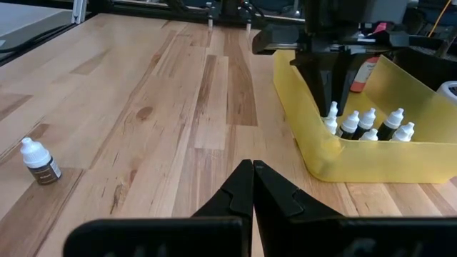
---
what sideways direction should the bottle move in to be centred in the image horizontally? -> Right
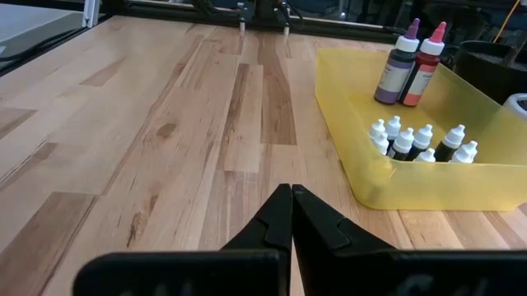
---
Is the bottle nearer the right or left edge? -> Right
